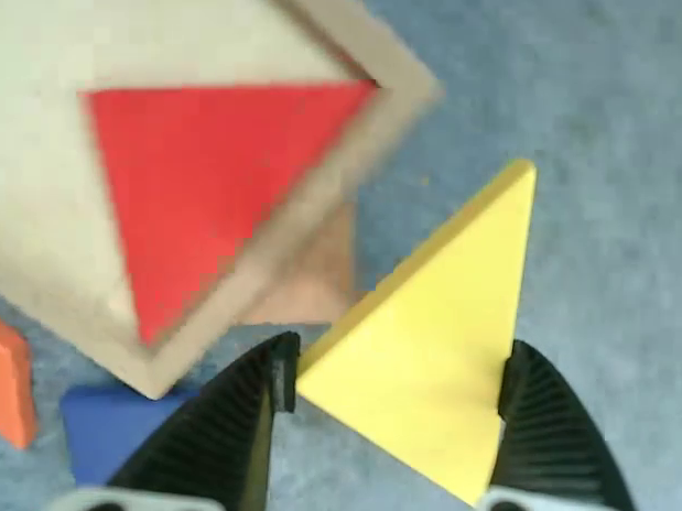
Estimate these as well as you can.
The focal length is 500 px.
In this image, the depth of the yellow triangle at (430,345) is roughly 4.2in.
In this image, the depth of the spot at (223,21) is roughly 4.7in.
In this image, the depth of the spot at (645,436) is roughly 6.5in.
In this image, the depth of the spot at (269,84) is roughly 4.8in.
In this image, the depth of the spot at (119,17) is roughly 4.7in.
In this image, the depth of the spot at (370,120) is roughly 4.8in.
